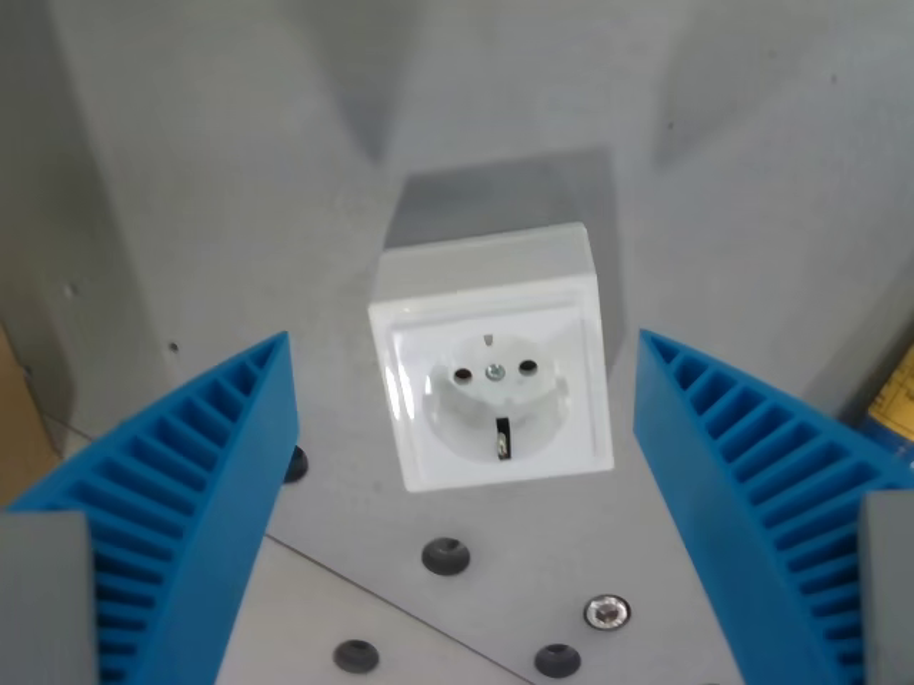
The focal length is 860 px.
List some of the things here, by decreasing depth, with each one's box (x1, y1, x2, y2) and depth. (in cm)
brown cardboard box: [0, 327, 60, 507], 28.8 cm
white power socket: [370, 224, 613, 491], 24.5 cm

